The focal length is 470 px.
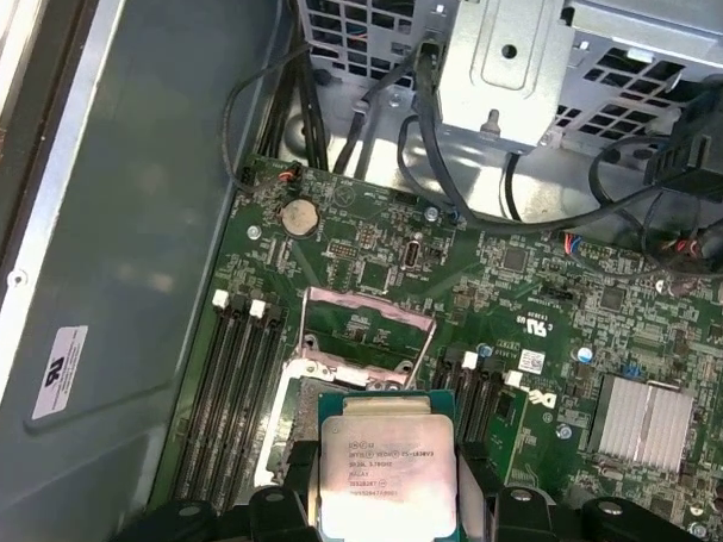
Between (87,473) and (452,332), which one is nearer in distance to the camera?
(87,473)

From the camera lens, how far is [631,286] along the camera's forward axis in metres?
0.263

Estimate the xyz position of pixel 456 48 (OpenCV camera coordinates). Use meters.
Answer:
(0.038, -0.089, 0.190)

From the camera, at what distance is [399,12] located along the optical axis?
0.213 metres

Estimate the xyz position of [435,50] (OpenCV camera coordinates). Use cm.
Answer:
(3.3, -9.9, 21.2)

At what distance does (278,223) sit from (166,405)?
0.116 m

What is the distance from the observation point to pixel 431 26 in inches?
8.48

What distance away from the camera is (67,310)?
14.9 cm

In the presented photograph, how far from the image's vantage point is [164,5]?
0.509 feet

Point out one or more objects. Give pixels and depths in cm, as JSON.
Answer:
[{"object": "green motherboard", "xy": [556, 342], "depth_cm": 26.1}]

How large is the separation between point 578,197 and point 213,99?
0.688 feet

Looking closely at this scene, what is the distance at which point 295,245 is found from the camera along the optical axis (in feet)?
0.876

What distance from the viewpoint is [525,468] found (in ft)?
0.837

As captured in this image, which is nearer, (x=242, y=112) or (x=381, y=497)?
(x=381, y=497)

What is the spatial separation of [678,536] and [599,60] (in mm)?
190

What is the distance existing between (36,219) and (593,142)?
28.5cm

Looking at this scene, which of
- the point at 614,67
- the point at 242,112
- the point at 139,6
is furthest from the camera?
the point at 242,112

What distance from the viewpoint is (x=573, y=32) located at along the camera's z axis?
191mm
